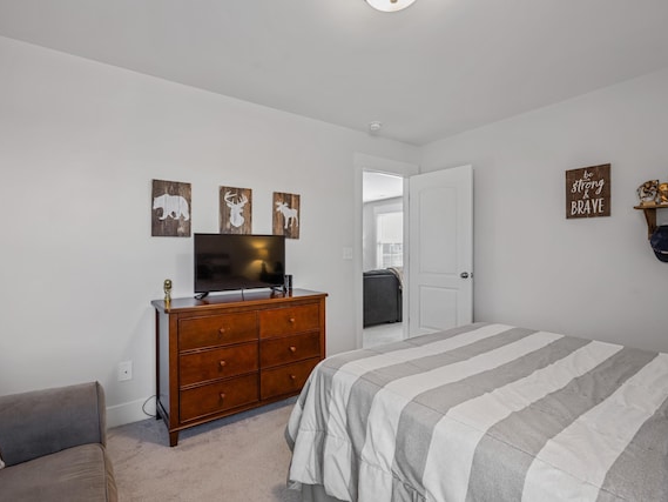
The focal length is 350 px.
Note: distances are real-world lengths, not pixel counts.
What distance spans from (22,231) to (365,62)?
7.85 ft

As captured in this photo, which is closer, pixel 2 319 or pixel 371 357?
pixel 371 357

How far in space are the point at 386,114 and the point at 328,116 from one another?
55cm

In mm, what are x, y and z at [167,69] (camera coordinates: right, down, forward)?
(-1160, -1259, 2404)

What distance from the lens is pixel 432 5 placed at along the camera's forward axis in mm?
1752

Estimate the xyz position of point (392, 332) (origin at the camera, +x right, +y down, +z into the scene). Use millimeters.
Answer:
(853, 1176, 5021)

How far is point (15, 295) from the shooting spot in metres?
2.07

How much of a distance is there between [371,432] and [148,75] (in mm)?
2706

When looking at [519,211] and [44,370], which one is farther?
[519,211]

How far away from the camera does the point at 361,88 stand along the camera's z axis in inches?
105

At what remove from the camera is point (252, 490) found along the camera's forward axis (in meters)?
1.74

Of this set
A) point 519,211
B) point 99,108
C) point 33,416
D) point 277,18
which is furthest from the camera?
point 519,211

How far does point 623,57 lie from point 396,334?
12.2ft

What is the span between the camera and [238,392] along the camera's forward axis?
7.72ft

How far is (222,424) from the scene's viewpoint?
2.41 meters

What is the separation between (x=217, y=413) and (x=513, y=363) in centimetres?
181

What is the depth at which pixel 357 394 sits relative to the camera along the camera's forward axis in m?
1.33

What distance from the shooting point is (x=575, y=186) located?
2853 mm

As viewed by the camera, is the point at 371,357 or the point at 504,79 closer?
the point at 371,357

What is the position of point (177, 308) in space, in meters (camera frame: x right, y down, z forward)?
(-0.94, 0.35, 2.08)

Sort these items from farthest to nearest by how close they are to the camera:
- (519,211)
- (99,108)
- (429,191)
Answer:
(429,191) > (519,211) > (99,108)

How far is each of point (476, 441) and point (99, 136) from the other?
2708mm

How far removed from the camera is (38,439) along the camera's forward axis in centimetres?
131
